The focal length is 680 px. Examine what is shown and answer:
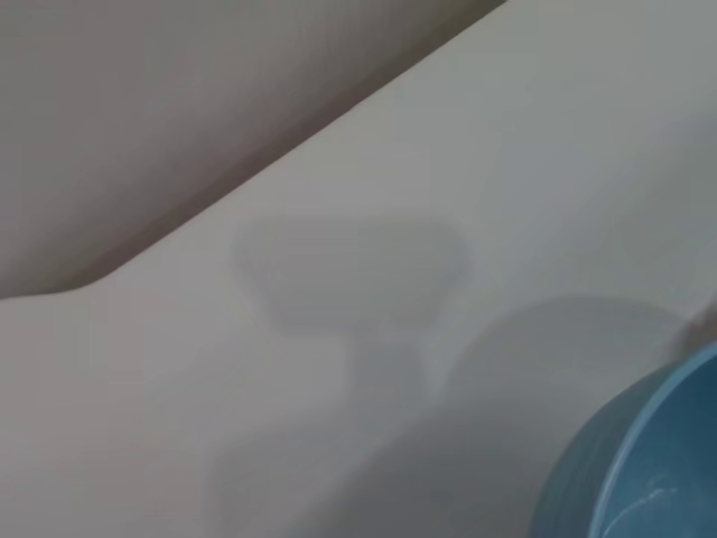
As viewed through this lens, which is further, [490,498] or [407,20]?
[407,20]

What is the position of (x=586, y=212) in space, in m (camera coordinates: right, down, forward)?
(0.107, -0.027, 0.313)

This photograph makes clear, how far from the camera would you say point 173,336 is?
0.31 m

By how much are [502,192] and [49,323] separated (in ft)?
0.71

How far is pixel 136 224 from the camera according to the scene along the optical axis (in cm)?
34.9

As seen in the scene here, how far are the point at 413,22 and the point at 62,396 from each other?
0.26 metres

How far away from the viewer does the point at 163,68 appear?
282 millimetres

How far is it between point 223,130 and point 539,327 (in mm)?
177

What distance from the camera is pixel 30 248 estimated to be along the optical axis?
0.31 meters

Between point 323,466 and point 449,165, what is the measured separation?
0.497 feet

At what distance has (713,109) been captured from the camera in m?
0.33

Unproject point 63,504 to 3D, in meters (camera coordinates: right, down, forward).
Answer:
(-0.119, 0.097, 0.286)

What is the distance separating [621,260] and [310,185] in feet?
0.48

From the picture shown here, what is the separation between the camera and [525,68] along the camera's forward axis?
0.34 m

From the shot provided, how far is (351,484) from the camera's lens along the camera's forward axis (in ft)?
0.91

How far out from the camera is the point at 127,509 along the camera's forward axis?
283 mm

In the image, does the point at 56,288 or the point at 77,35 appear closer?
the point at 77,35

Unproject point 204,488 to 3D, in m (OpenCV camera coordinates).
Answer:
(-0.060, 0.089, 0.283)

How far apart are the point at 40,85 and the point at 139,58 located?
39mm

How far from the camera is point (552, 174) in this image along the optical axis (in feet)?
1.05
